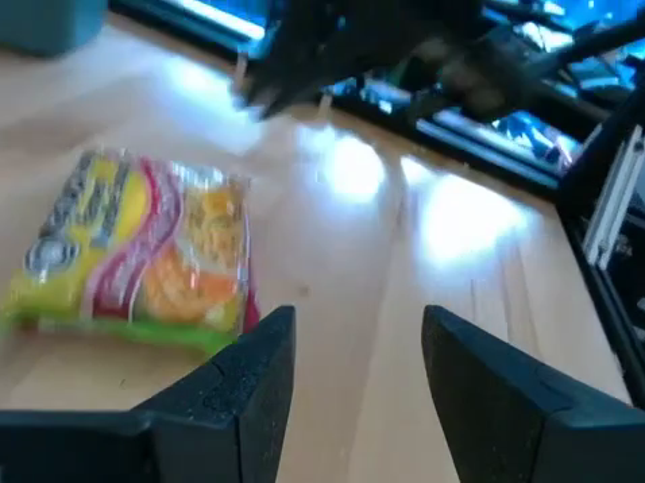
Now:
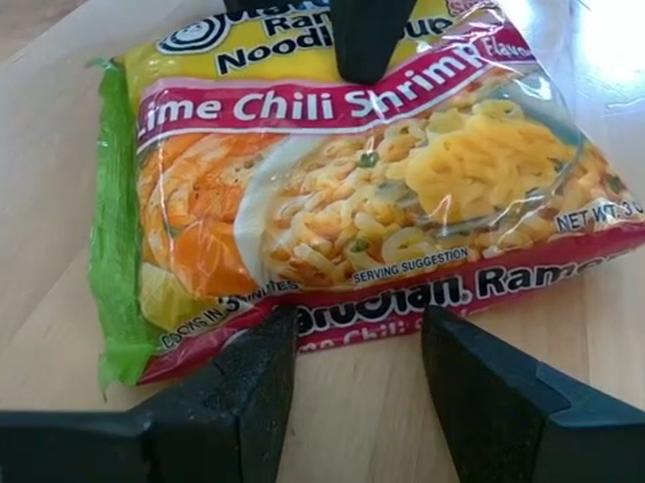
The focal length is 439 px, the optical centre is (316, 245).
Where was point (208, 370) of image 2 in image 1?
on the gripper
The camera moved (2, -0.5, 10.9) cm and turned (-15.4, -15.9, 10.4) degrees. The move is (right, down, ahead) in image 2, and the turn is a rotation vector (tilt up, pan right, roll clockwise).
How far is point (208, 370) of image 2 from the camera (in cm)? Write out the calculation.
Match in image 1: it moves with the camera, so can't triangulate
Depth by eye ≈ 7.1 cm
